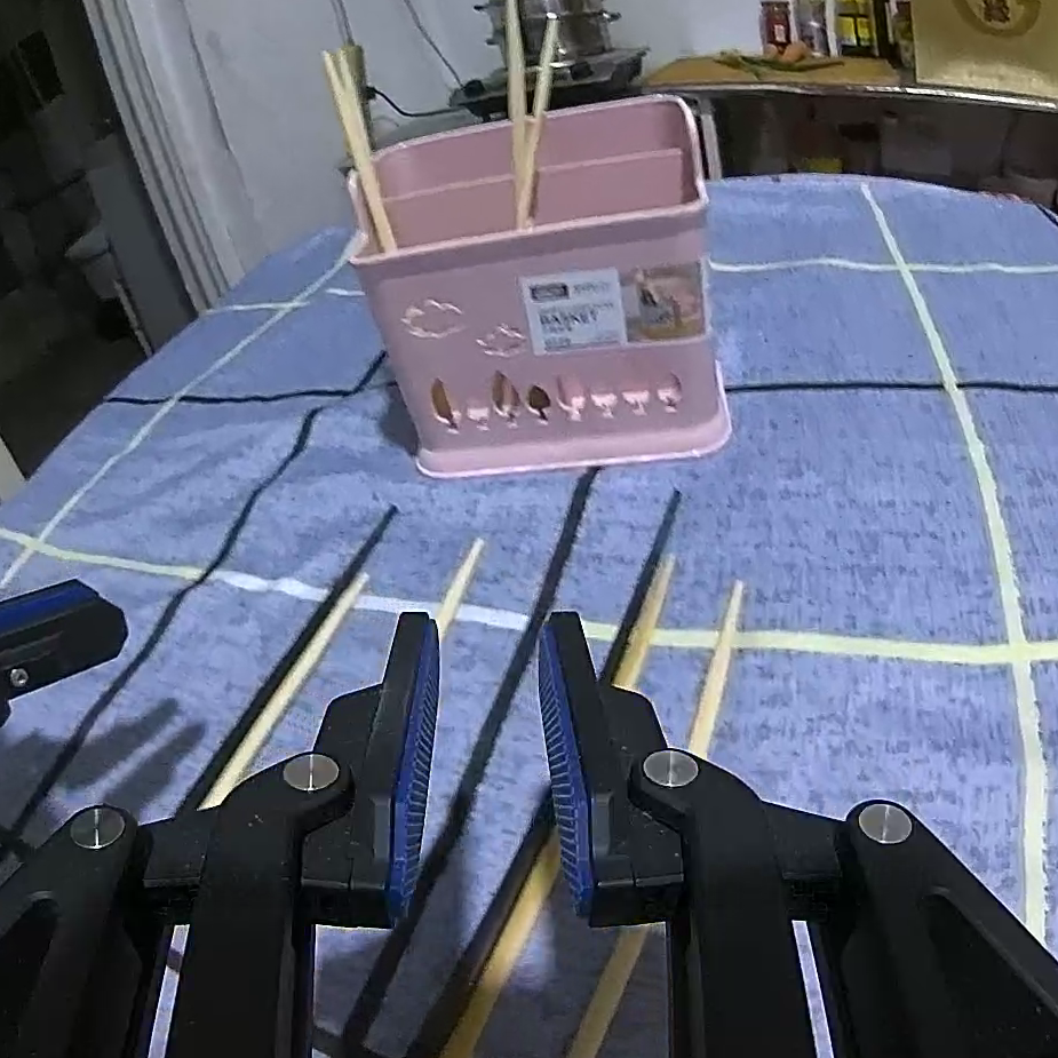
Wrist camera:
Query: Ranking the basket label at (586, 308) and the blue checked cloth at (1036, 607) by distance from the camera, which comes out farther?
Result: basket label
